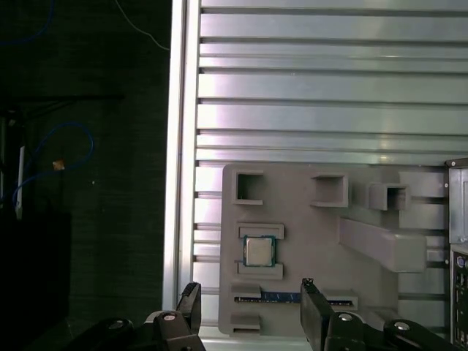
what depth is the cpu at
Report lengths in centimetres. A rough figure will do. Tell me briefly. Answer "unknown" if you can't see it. 34 cm or so.
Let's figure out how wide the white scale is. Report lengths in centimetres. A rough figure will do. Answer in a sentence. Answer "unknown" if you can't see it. unknown
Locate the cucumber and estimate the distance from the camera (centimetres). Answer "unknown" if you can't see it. unknown
